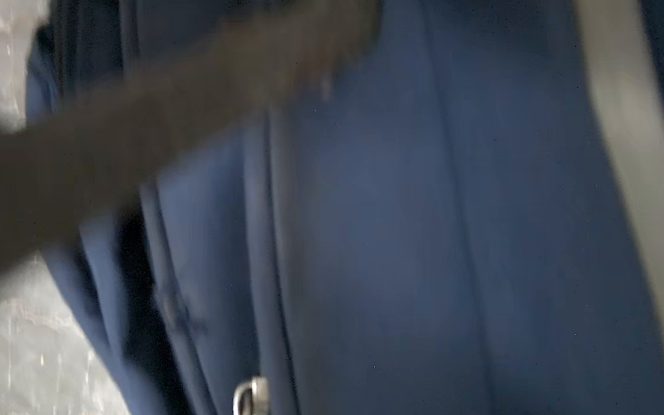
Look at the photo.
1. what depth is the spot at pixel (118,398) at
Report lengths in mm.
169 mm
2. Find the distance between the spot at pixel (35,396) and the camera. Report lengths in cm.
17.3 cm
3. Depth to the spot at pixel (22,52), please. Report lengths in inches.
6.9 in
